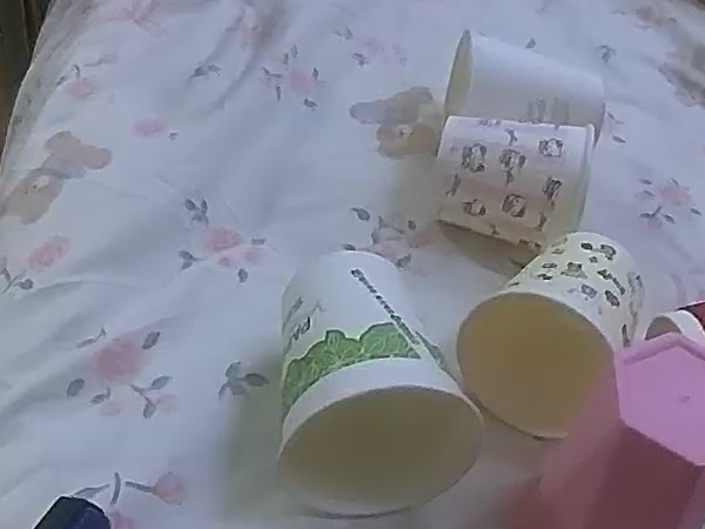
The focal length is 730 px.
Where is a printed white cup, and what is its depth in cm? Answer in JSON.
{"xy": [383, 429], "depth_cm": 24.1}
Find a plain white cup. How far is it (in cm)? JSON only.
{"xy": [501, 79], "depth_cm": 37.1}
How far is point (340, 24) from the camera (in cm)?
47.4
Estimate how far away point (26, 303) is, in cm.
28.5
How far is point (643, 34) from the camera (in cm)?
53.6
